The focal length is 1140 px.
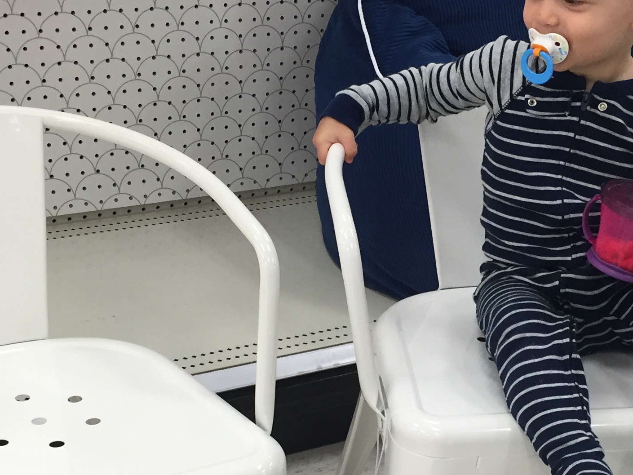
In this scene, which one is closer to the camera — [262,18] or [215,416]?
[215,416]

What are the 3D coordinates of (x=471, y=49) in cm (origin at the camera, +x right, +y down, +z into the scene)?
(27, -33, 203)

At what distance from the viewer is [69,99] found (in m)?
2.18

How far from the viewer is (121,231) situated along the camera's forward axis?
223 cm

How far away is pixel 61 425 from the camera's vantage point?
46.2 inches

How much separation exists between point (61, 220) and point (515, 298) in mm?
1214

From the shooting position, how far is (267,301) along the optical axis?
1208mm

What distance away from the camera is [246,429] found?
1156 millimetres

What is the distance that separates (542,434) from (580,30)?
16.7 inches

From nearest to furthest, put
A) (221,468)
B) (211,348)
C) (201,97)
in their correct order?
(221,468) < (211,348) < (201,97)

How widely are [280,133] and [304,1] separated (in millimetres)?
265

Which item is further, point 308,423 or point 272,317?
point 308,423

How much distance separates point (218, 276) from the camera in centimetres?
205

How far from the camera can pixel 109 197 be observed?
89.5 inches

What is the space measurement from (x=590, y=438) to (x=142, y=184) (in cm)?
134

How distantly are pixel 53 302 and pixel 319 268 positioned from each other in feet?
1.57

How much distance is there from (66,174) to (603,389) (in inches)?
50.0

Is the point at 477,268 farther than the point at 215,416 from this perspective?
Yes

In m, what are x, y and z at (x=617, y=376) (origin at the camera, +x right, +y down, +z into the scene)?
(0.35, 0.16, 1.29)

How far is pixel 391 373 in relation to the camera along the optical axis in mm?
1285

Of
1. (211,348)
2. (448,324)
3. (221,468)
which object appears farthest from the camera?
(211,348)

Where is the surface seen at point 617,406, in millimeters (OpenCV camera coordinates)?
(333, 186, 1235)

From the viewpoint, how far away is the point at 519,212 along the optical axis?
134 centimetres
